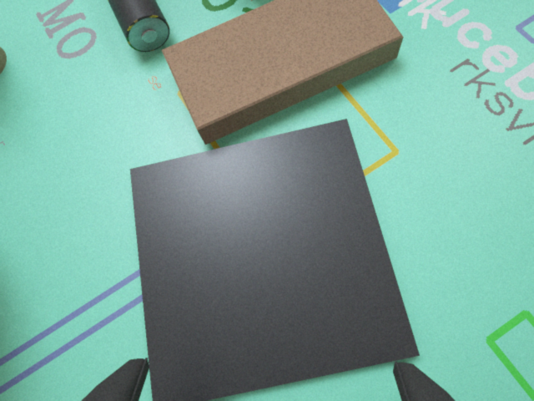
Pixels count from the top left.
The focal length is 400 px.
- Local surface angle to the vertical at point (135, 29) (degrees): 1 degree
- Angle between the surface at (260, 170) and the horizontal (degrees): 0 degrees
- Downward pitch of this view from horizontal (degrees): 71 degrees
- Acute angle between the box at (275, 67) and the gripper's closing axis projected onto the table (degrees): 25 degrees
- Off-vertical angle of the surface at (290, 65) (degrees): 90 degrees
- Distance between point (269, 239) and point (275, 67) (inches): 3 inches
